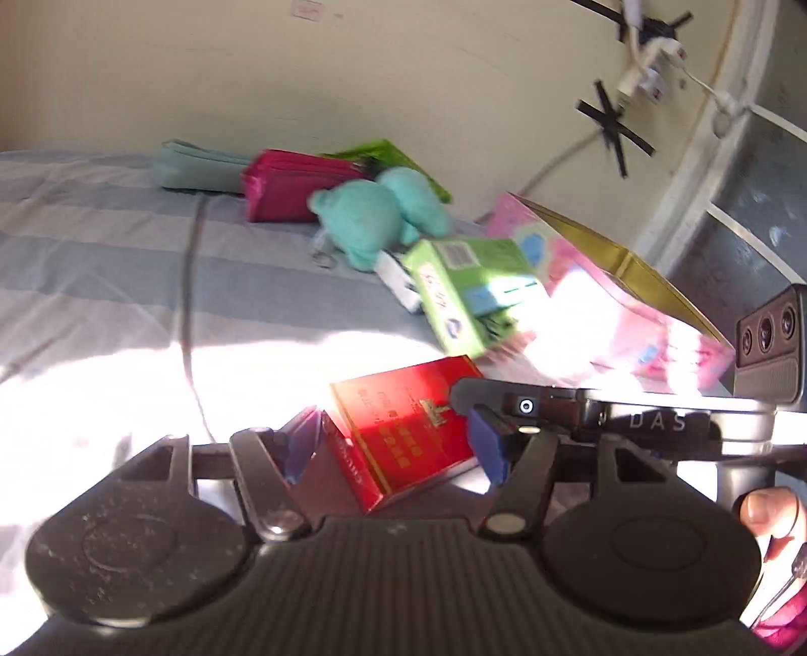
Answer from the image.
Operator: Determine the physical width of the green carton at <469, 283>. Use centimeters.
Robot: 7.5 centimeters
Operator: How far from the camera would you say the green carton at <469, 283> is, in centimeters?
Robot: 24.2 centimeters
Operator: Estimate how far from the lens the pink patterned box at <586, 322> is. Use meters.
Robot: 0.312 meters
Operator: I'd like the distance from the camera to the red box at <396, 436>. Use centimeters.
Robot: 13.7 centimeters
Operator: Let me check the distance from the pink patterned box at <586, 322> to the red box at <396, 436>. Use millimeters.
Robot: 251 millimeters
